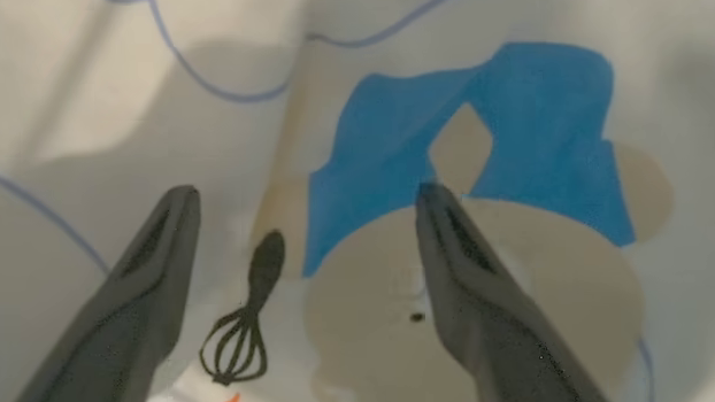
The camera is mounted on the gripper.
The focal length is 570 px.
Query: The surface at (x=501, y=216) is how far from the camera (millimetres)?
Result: 158 mm.
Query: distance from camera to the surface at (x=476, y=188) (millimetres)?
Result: 156 mm.
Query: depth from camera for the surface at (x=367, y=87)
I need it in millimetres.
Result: 149 mm.
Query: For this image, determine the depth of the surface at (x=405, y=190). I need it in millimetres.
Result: 155 mm.
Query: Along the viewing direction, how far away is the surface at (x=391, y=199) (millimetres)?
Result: 156 mm.
